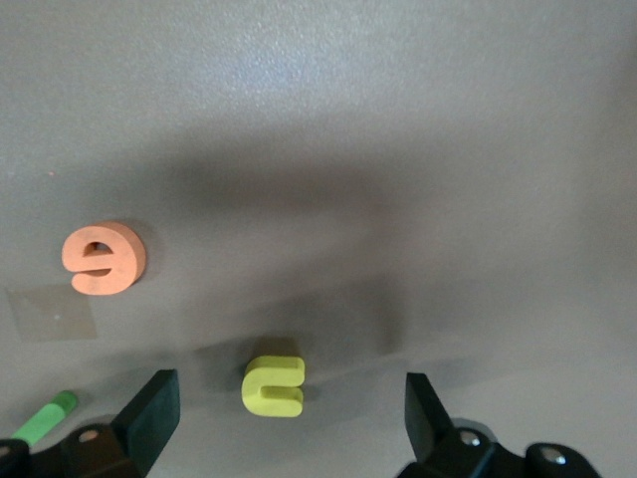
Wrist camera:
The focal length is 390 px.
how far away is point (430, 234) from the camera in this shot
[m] 0.14
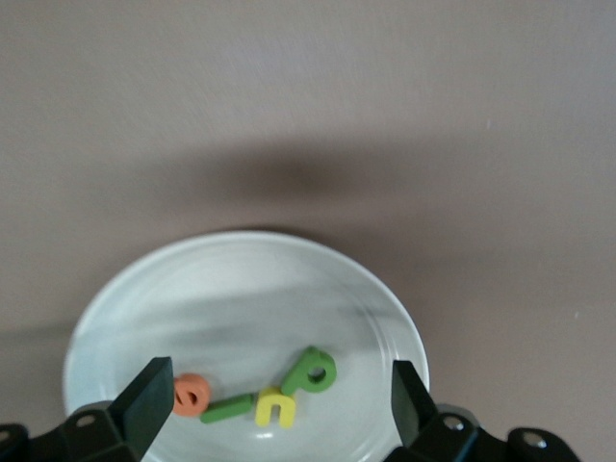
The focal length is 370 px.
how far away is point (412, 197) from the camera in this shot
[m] 0.20
